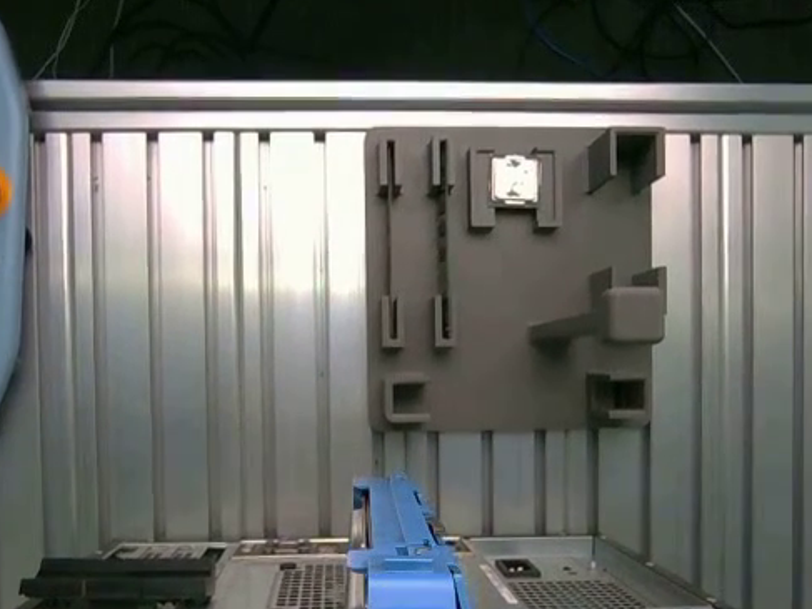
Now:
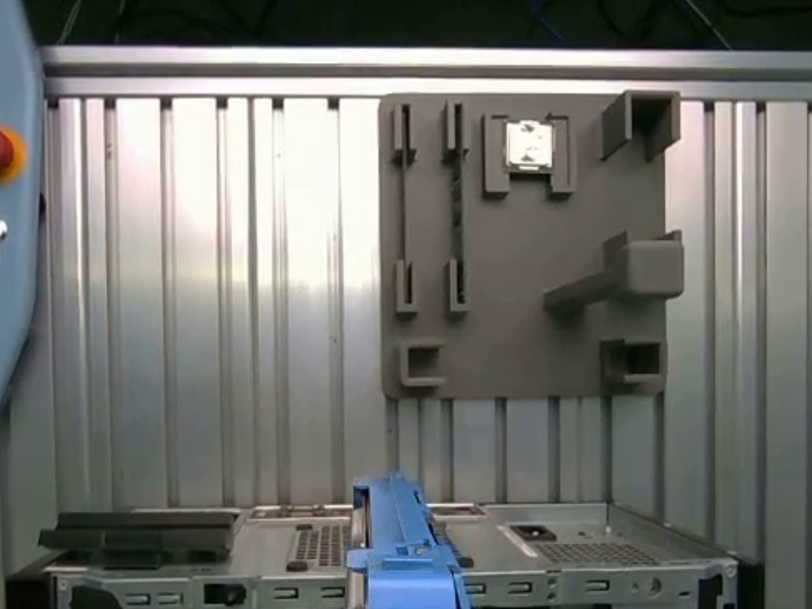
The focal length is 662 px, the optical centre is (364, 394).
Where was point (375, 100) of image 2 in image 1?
[362, 133]
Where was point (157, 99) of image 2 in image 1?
[143, 133]
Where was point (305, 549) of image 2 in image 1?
[287, 592]
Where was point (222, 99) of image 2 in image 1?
[208, 133]
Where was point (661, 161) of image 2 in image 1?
[647, 194]
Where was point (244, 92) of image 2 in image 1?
[230, 126]
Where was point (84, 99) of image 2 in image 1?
[70, 133]
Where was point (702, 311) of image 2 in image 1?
[689, 343]
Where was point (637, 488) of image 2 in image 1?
[624, 520]
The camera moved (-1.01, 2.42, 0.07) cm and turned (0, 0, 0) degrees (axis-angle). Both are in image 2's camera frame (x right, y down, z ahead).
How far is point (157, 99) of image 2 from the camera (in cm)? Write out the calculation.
Match in image 1: (143, 133)
Lens distortion: small
Corrected for the turn = (143, 133) rotated by (0, 0, 0) degrees = (143, 133)
Shift in y = 133 - 99 = 34 px
Pixels from centre = 133 - 394 = -261 px
Depth = (focal length · move down - pixels from centre · move ahead) / shift = (662 · 2.42 - (-261) · 0.07) / 34 = (1602.04 - (-18.27)) / 34 = 1620.31 / 34 = 47.7 cm
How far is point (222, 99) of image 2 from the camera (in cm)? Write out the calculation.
Match in image 1: (208, 133)
Lens distortion: small
Corrected for the turn = (208, 133) rotated by (0, 0, 0) degrees = (208, 133)
Shift in y = 133 - 99 = 34 px
Pixels from centre = 133 - 394 = -261 px
Depth = (focal length · move down - pixels from centre · move ahead) / shift = (662 · 2.42 - (-261) · 0.07) / 34 = (1602.04 - (-18.27)) / 34 = 1620.31 / 34 = 47.7 cm
